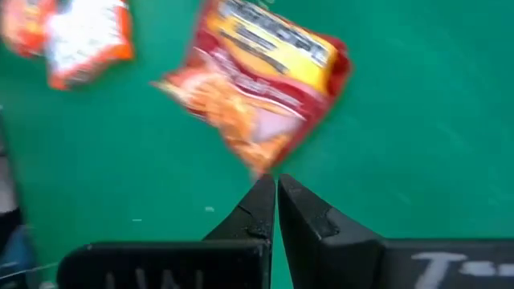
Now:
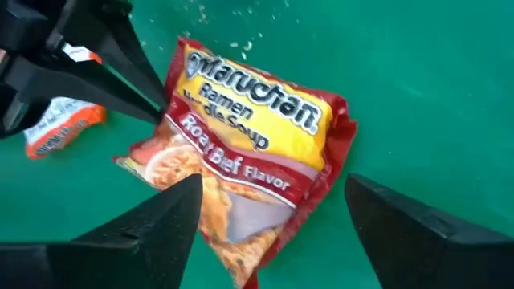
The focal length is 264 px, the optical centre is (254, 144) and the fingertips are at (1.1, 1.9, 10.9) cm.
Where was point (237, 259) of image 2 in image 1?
[258, 154]
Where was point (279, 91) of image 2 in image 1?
[296, 32]
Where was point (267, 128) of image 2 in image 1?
[288, 59]
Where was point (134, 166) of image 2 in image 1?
[173, 89]
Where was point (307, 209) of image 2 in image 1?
[312, 123]
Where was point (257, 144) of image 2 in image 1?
[280, 71]
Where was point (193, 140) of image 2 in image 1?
[224, 68]
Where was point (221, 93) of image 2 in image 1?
[250, 31]
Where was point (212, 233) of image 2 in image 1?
[237, 137]
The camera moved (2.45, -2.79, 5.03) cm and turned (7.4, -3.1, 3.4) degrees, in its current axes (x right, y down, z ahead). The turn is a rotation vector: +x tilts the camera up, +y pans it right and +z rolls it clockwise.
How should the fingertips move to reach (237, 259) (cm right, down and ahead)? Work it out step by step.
Same point in image 1: (258, 154)
Lens distortion: small
Without the rotation = (258, 154) rotated by (-7.4, 3.1, -3.4) degrees = (274, 188)
Parallax in y = 188 - 259 = -71 px
Pixels from centre = 188 - 144 = 44 px
Depth = (focal length × move down - pixels from centre × move ahead) / parallax = (264 × (-2.79) - 44 × 5.03) / (-71) = (-736.56 - 221.32) / (-71) = -957.88 / (-71) = 13.5 cm
Right of the camera = (x - centre x) × depth / focal length = (237 - 254) × 13.5 / 264 = -0.9 cm
Down from the camera = (y - centre y) × depth / focal length = (259 - 144) × 13.5 / 264 = 5.9 cm
From the fingertips = (right, down, depth) - fingertips = (-0.9, 5.9, 13.5) - (1.1, 1.9, 10.9) = (-2.0, 4.0, 2.6) cm
Between the fingers? no
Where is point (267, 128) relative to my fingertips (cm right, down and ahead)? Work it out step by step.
Same point in image 1: (288, 59)
Lens distortion: small
Without the rotation = (288, 59) rotated by (-7.4, 3.1, -3.4) degrees = (297, 93)
Parallax in y = 93 - 128 = -35 px
Pixels from centre = 93 - 144 = -51 px
Depth = (focal length × move down - pixels from centre × move ahead) / parallax = (264 × (-2.79) - (-51) × 5.03) / (-35) = (-736.56 - (-256.53)) / (-35) = -480.03 / (-35) = 13.7 cm
Right of the camera = (x - centre x) × depth / focal length = (267 - 254) × 13.7 / 264 = 0.7 cm
Down from the camera = (y - centre y) × depth / focal length = (128 - 144) × 13.7 / 264 = -0.8 cm
From the fingertips = (right, down, depth) - fingertips = (0.7, -0.8, 13.7) - (1.1, 1.9, 10.9) = (-0.4, -2.7, 2.8) cm
Between the fingers? no
